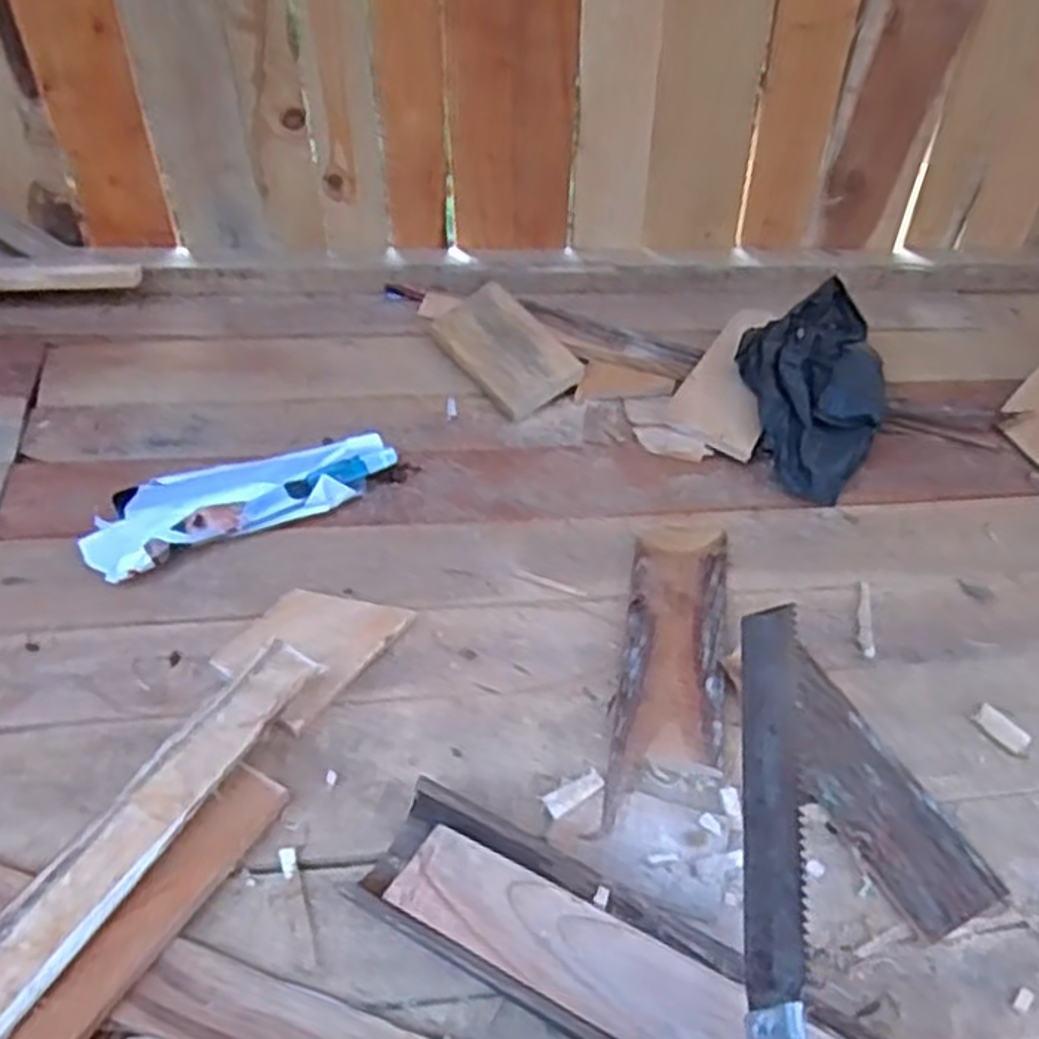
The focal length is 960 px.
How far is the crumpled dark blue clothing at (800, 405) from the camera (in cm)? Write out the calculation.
Endpoints: (761, 325), (835, 504)
True size ≈ 19.6 cm
Size in the image = √((835 - 761)² + (504 - 325)²) = 194 px
Depth = focal length × true size / size in the image = 960 × 19.6 / 194 = 97.0 cm
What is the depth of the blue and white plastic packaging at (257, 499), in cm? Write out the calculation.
Endpoints: (80, 555), (396, 450)
True size ≈ 28.9 cm
Size in the image = √((396 - 80)² + (555 - 450)²) = 333 px
Depth = focal length × true size / size in the image = 960 × 28.9 / 333 = 83.3 cm
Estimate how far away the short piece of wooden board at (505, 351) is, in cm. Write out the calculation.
Endpoints: (457, 300), (553, 400)
True size ≈ 14.3 cm
Size in the image = √((553 - 457)² + (400 - 300)²) = 139 px
Depth = focal length × true size / size in the image = 960 × 14.3 / 139 = 98.8 cm
